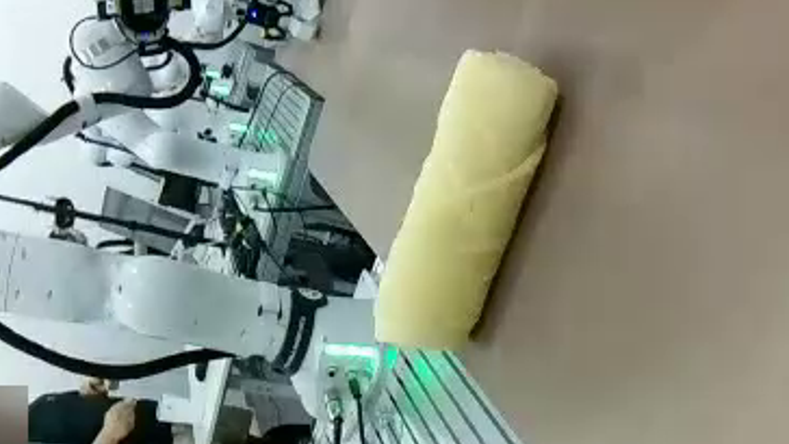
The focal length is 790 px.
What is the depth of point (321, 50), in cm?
231.8
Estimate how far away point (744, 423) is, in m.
0.334
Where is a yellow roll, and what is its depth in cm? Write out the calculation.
Pixel: (495, 115)
Endpoints: (416, 346), (517, 60)
Size in the image = √((517 - 416)² + (346 - 60)²) = 303 px
Real size ≈ 21.7 cm
Distance = focal length · real size / size in the image = 790 · 21.7 / 303 = 56.6 cm
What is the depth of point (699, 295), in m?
0.382
